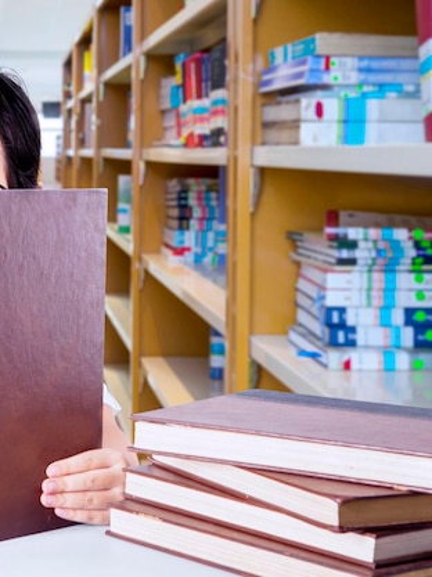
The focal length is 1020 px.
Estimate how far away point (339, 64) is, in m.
1.80
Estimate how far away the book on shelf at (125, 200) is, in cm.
490.2
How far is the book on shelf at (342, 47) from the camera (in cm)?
183.8
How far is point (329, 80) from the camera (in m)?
1.79
